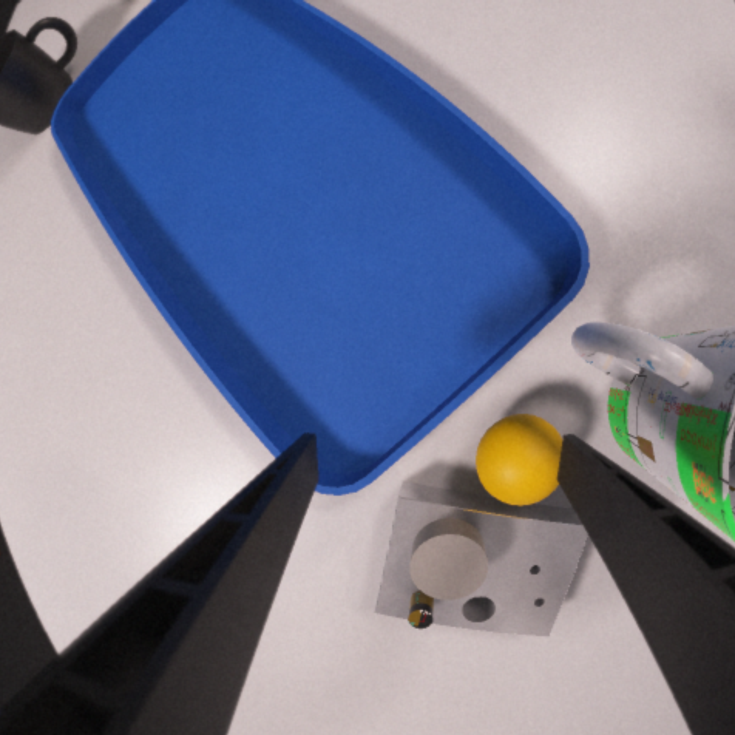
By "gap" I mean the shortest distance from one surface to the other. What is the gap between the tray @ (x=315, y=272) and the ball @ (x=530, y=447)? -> ~17mm
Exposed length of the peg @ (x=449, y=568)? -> ~17mm
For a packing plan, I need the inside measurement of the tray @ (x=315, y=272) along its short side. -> ~160mm
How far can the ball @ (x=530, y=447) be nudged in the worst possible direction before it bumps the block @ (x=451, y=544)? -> ~6mm
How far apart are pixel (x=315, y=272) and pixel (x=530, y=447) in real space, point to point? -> ~124mm
